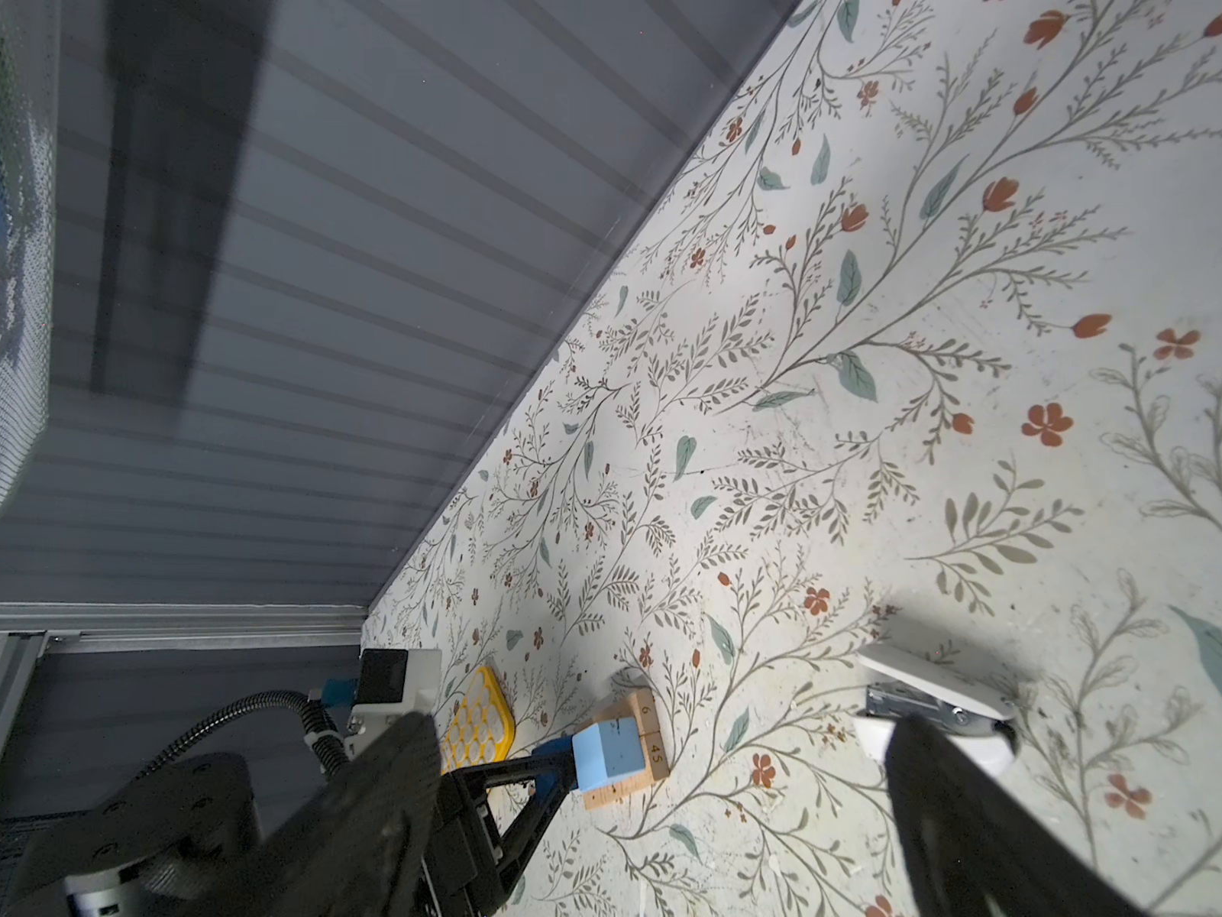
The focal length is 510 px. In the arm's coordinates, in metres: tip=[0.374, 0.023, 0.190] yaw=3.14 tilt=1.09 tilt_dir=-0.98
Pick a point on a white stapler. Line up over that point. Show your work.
White stapler: at (931, 692)
Going straight down, the gripper lands at: (957, 693)
Error right in the image ≈ -0.009 m
Error up in the image ≈ 0.000 m
Image right, in the arm's axes = (cos(yaw), sin(yaw)) = (cos(3.14), sin(3.14)) = (-1.000, 0.002)
Image up, in the arm's axes = (-sin(yaw), cos(yaw)) = (-0.002, -1.000)
Move = error right × image right + error up × image up = -0.009 × (-1.000, 0.002) + 0.000 × (-0.002, -1.000) = (0.009, 0.000) m
Target = tip + move = (0.374, 0.023) + (0.009, 0.000) = (0.383, 0.023) m
Length of the move = √(0.009² + 0.000²) = 0.009 m
Already lined up (within 0.02 m)? 0.009 < 0.02, so yes
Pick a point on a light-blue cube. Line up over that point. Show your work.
Light-blue cube: at (606, 746)
Going straight down, the gripper lands at: (957, 693)
Error right in the image ≈ -0.198 m
Error up in the image ≈ -0.034 m
Image right, in the arm's axes = (cos(yaw), sin(yaw)) = (cos(3.14), sin(3.14)) = (-1.000, 0.002)
Image up, in the arm's axes = (-sin(yaw), cos(yaw)) = (-0.002, -1.000)
Move = error right × image right + error up × image up = -0.198 × (-1.000, 0.002) + (-0.034) × (-0.002, -1.000) = (0.198, 0.034) m
Target = tip + move = (0.374, 0.023) + (0.198, 0.034) = (0.572, 0.057) m
Length of the move = √(0.198² + 0.034²) = 0.201 m
Already lined up (within 0.02 m)? 0.201 ≥ 0.02, so no
